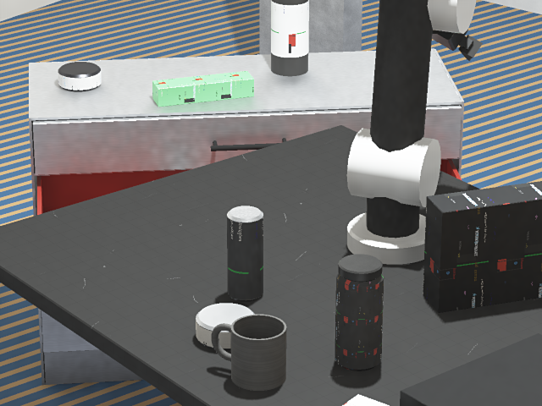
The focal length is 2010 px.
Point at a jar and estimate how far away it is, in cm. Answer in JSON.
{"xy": [359, 312], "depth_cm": 271.5}
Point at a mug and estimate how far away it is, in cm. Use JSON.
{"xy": [255, 351], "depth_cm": 268.4}
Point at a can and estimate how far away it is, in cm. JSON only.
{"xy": [245, 253], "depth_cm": 291.3}
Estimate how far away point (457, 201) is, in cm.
288.6
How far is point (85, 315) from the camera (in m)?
2.907
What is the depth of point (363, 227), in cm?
310.6
